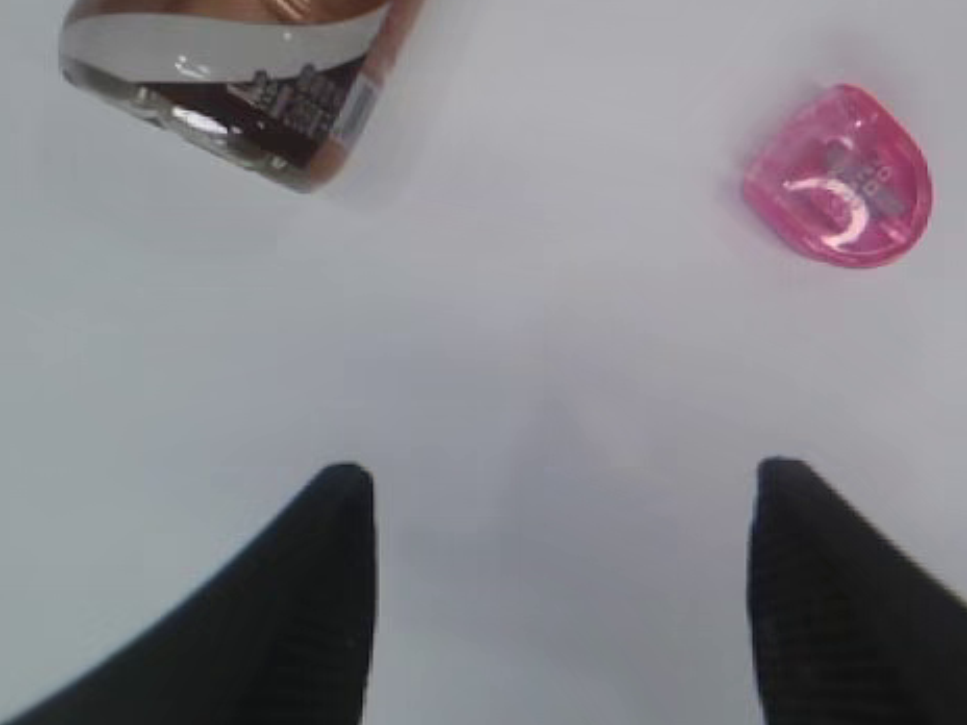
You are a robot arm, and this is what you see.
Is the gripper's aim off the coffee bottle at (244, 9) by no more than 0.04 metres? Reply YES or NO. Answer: NO
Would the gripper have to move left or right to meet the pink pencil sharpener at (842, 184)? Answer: right
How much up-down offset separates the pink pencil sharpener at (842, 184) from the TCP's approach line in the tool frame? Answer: 0.004 metres up
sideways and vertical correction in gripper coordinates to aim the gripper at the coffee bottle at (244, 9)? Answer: 0.055 metres left / 0.050 metres up
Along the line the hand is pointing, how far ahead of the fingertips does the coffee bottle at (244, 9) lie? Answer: 0.082 metres
